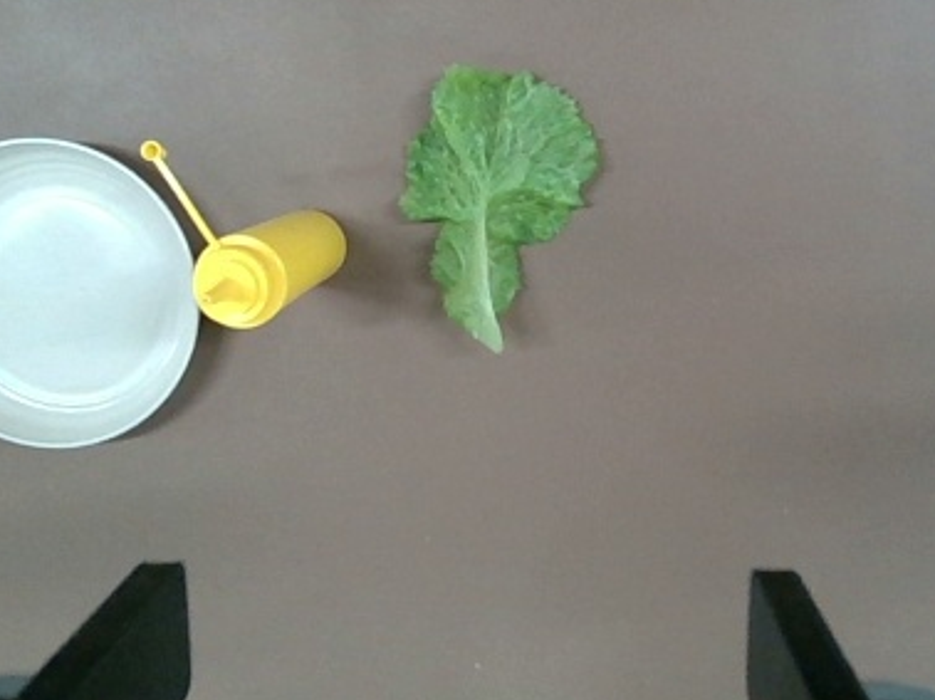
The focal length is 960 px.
If this photo were mirrored horizontally, would the yellow squeeze bottle at (x=251, y=270) appear to the left or right of the lettuce leaf? Answer in JSON. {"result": "right"}
A pointer held at the yellow squeeze bottle at (x=251, y=270) should indicate the lettuce leaf. Which way in the image does it aim horizontally, right or left? Answer in JSON. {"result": "right"}
With a gradient filter shading the upper part of the frame, which of the lettuce leaf or the yellow squeeze bottle at (x=251, y=270) receives heavier shading? Answer in JSON. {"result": "the lettuce leaf"}
